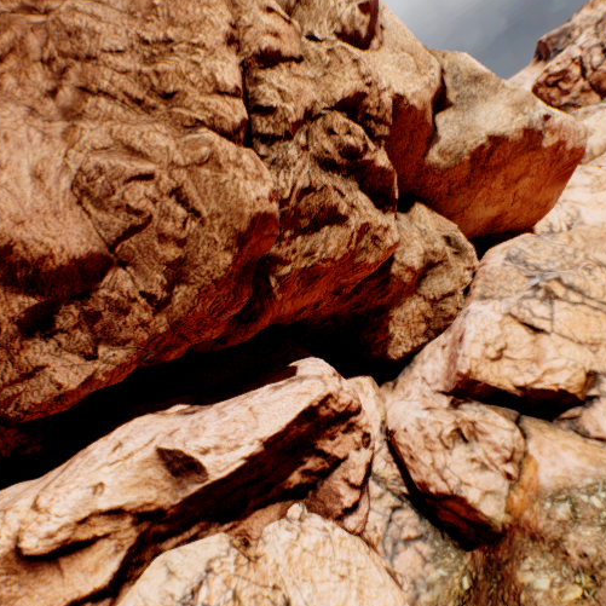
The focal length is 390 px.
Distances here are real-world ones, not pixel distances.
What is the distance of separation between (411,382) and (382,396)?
125 centimetres

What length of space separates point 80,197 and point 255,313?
15.1ft

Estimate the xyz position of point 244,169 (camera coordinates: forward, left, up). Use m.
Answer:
(7.66, 1.07, 2.52)

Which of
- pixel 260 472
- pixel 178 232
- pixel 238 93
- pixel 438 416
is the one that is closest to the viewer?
pixel 178 232

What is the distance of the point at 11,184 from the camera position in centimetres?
753

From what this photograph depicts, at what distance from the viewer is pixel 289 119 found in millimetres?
9392

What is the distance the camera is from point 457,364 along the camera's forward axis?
1115 centimetres

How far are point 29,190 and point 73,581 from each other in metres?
7.66

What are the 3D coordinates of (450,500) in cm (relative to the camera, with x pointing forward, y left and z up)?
(1040, -421, -561)

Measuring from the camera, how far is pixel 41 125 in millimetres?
8113

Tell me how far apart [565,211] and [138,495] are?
843 inches

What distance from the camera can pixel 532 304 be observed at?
11.4 m

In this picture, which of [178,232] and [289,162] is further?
[289,162]

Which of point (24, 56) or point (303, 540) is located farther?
point (303, 540)

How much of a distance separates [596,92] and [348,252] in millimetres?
89988

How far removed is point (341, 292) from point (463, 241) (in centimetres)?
530

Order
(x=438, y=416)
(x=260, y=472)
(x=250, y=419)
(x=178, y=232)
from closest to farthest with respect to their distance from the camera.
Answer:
(x=178, y=232) → (x=250, y=419) → (x=260, y=472) → (x=438, y=416)

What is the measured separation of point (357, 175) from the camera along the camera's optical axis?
10.6 m

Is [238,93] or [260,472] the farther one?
[260,472]

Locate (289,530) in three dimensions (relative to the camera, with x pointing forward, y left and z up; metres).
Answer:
(10.60, 0.34, -6.42)

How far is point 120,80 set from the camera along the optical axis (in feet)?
26.9

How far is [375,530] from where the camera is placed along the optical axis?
11859 millimetres

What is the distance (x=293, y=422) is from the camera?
9.87 metres
